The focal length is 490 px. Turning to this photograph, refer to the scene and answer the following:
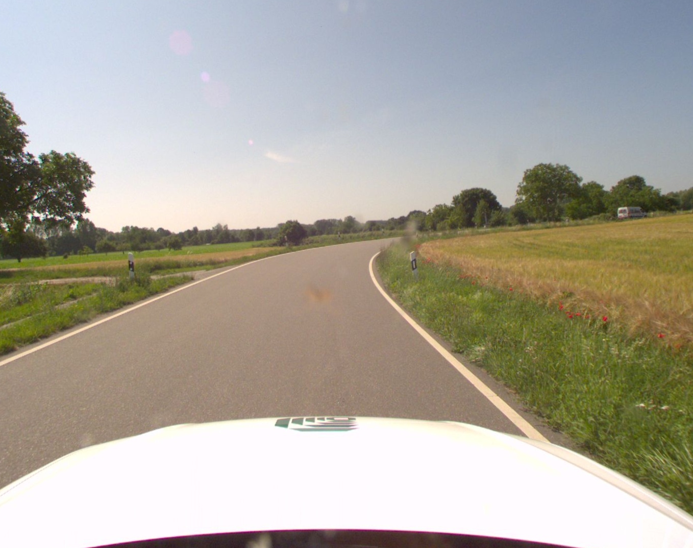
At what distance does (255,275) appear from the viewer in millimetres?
17645

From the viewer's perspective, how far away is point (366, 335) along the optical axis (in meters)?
7.40

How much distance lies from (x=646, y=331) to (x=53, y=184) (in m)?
37.4

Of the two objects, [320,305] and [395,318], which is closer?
[395,318]

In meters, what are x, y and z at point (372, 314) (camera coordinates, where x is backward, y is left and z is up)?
(-9.41, -0.47, -0.73)

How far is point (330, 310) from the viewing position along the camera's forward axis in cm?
986

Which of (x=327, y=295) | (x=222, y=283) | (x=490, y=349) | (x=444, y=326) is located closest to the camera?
(x=490, y=349)

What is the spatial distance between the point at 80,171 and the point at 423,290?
3338 centimetres

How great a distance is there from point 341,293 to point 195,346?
619 centimetres

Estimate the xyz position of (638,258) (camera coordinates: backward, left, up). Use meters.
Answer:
(-17.68, -9.86, 0.58)

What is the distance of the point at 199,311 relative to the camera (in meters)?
9.82

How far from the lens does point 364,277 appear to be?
1665cm

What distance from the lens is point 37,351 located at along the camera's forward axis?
6.47 m

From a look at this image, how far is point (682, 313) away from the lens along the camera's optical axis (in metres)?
7.09

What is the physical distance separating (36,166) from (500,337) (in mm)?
38382

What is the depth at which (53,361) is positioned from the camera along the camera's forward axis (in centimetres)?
595

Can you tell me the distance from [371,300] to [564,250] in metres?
17.8

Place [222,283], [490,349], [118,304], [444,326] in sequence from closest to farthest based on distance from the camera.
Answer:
1. [490,349]
2. [444,326]
3. [118,304]
4. [222,283]

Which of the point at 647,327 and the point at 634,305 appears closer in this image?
the point at 647,327

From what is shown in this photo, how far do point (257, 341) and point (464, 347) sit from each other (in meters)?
2.79

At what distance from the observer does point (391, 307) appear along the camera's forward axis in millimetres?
10321

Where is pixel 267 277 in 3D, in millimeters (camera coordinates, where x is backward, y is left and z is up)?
(-17071, 2793, -81)

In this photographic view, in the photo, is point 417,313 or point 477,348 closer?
point 477,348
